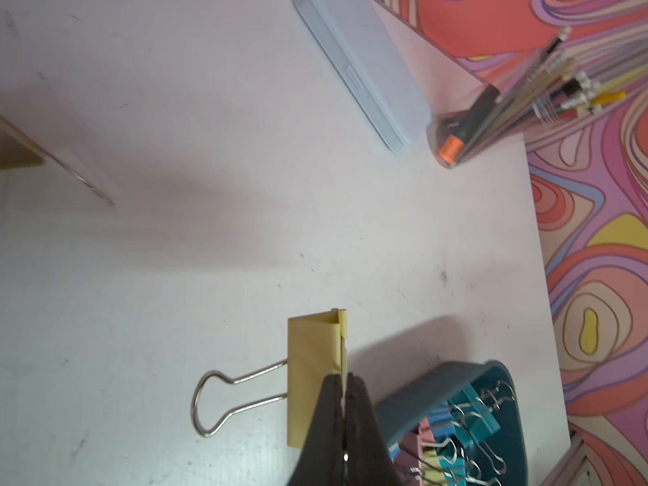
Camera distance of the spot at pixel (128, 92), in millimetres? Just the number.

203

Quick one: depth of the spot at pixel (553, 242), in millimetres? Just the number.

615

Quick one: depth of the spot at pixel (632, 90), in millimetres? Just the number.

506

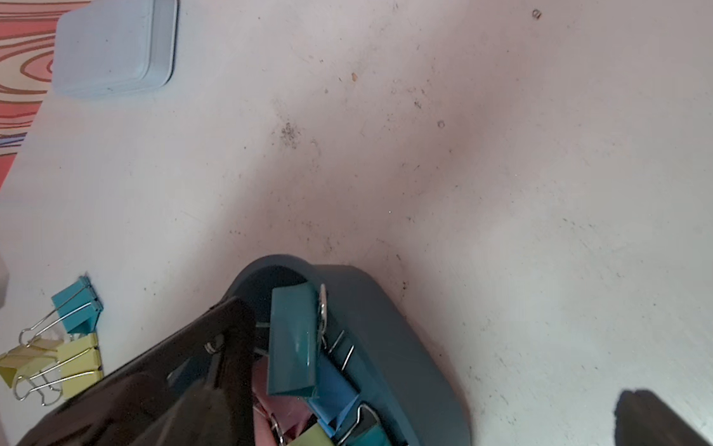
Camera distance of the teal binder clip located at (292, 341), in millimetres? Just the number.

235

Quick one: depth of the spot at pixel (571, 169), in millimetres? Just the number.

205

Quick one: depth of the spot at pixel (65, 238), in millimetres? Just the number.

569

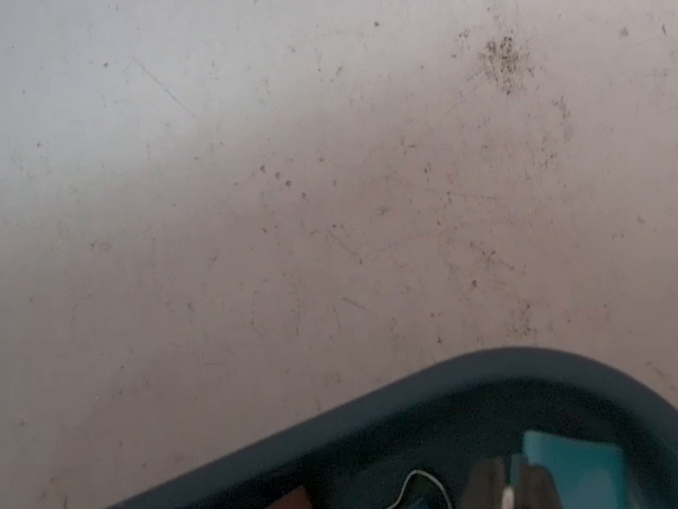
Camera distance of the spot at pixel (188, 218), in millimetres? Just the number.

218

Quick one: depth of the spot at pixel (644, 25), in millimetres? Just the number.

164

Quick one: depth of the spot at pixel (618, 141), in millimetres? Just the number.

164

